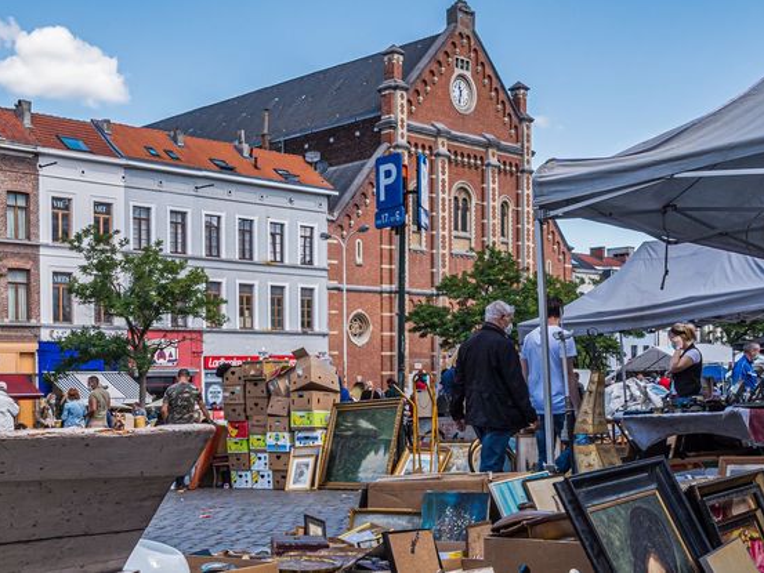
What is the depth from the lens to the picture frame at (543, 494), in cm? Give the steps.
Edges: (523, 480), (563, 480)
True size across the view ≈ 22.1 cm
Apparent size = 563 − 523 = 40 px
Focal length ≈ 1150 px
Depth = focal length × true size / apparent size = 1150 × 22.1 / 40 = 635.4 cm
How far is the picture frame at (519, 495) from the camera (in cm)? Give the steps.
Edges: (488, 490), (550, 474)
True size across the view ≈ 37.1 cm
Apparent size = √((550 − 488)² + (490 − 474)²) = 64 px
Depth = focal length × true size / apparent size = 1150 × 37.1 / 64 = 666.6 cm
